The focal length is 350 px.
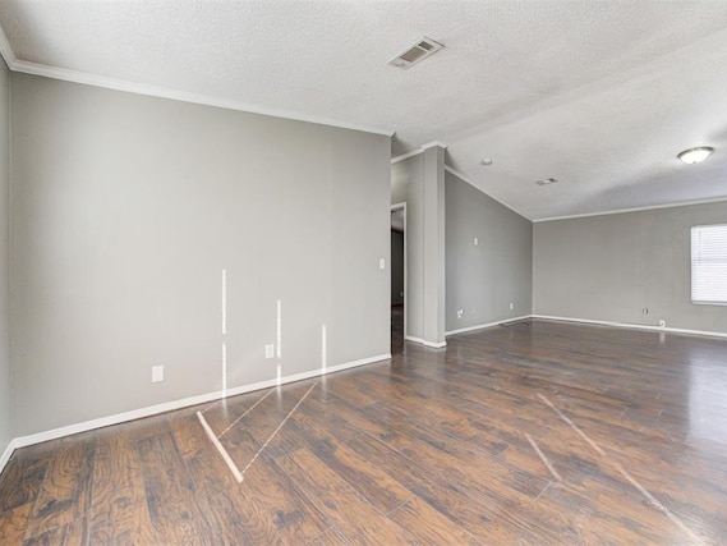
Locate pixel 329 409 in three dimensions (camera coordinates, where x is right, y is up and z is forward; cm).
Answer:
(-27, -109, 282)

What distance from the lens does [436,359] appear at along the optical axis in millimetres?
4261

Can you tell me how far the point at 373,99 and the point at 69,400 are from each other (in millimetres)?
3389

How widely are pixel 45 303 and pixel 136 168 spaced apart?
1.13 meters

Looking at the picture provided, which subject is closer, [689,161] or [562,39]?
[562,39]

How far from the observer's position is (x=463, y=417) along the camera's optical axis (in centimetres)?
267

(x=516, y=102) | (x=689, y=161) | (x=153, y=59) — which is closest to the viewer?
(x=153, y=59)

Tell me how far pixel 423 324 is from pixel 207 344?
2935mm

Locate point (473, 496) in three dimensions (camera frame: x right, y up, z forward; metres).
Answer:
(0.55, -1.12, 1.76)

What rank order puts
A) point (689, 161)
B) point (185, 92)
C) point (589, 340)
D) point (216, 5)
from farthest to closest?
point (589, 340) → point (689, 161) → point (185, 92) → point (216, 5)

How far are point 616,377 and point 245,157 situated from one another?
4.25 metres

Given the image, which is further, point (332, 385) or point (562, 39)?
point (332, 385)

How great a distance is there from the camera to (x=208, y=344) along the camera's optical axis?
3004 mm

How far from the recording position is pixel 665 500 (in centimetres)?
171

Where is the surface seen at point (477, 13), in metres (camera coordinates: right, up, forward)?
(0.70, 1.59, 2.16)

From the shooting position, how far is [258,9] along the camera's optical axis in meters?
2.07

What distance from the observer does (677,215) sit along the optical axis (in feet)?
20.0

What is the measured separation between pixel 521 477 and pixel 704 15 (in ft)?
10.2

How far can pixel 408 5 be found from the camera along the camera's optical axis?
2.09m

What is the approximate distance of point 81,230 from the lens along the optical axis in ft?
8.23

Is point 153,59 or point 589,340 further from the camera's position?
point 589,340

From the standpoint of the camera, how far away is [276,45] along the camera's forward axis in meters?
2.40

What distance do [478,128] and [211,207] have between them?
3.11m
